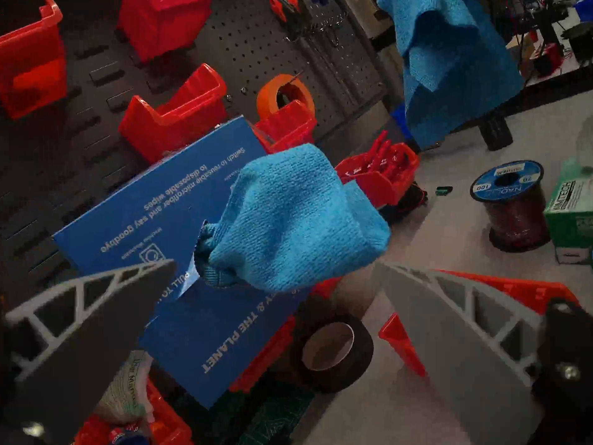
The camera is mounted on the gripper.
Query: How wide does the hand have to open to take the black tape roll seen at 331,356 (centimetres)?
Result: About 10.5 cm.
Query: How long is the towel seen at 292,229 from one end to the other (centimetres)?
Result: About 14.0 cm.
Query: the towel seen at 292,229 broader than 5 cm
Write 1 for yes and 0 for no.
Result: 1
